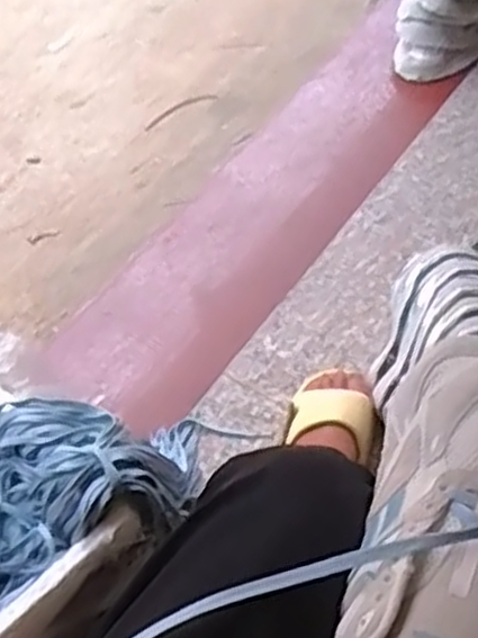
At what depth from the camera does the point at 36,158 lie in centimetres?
138.6

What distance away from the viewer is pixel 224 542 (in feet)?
1.595

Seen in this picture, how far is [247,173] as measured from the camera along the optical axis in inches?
49.09

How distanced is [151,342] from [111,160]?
15.03 inches

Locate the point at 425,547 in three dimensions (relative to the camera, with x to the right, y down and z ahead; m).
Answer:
(0.100, 0.122, 0.435)

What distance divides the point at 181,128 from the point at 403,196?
14.82 inches

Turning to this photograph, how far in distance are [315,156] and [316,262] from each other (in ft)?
0.640

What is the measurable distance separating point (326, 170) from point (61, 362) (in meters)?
0.477

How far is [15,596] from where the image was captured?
75.0cm

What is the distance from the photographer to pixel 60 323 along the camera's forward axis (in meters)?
1.137

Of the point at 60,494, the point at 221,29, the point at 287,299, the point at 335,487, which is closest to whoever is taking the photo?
the point at 335,487

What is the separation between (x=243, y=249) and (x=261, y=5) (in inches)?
23.24

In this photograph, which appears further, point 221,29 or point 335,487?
point 221,29

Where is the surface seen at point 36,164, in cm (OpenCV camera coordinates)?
(-32.0, -24.1, 137.7)

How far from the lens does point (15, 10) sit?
1.613m

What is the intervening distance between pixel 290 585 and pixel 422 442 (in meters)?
0.116

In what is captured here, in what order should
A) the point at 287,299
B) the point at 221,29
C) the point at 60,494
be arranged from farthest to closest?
1. the point at 221,29
2. the point at 287,299
3. the point at 60,494

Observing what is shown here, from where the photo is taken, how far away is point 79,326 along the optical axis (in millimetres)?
1113

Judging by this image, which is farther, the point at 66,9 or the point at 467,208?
the point at 66,9

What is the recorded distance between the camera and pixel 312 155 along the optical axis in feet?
4.130

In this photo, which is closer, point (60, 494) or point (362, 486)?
point (362, 486)

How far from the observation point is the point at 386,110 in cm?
131.0

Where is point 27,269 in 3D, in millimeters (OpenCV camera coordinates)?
(-299, -67, 1216)
